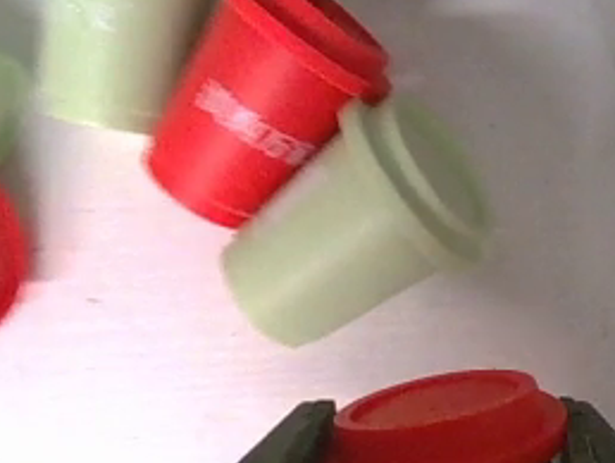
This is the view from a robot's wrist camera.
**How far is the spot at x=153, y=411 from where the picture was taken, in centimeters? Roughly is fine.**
20

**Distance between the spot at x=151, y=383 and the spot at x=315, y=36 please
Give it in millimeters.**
80

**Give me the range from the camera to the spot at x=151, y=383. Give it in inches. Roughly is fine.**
8

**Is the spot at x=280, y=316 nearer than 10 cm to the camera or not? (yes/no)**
No.

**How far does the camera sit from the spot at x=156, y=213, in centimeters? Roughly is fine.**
20

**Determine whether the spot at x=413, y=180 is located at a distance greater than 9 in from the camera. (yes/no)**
No.

